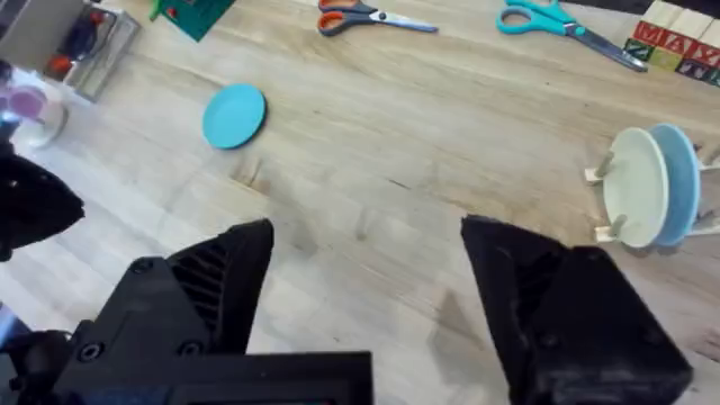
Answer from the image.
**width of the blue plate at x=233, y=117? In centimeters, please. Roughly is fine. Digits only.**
12

